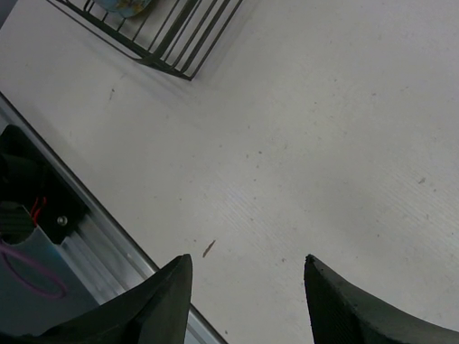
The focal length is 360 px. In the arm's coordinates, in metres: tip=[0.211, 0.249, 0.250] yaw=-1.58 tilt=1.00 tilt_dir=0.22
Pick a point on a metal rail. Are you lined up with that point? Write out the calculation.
Metal rail: pixel (125, 246)
Going straight down, the gripper lands at: (325, 243)
Offset right in the picture: about -0.251 m
Offset up in the picture: about -0.006 m
Picture right, in the arm's axes = (cos(yaw), sin(yaw)) = (cos(-1.58), sin(-1.58)) = (-0.009, -1.000)
Picture up, in the arm's axes = (-sin(yaw), cos(yaw)) = (1.000, -0.009)
Move = offset right * picture right + offset up * picture up = -0.251 * (-0.009, -1.000) + (-0.006) * (1.000, -0.009) = (-0.004, 0.251) m
Target = tip + move = (0.211, 0.249) + (-0.004, 0.251) = (0.207, 0.500) m
Length of the move = sqrt((-0.004)^2 + 0.251^2) = 0.251 m
Lined up (within 0.02 m)? 0.251 >= 0.02, so no
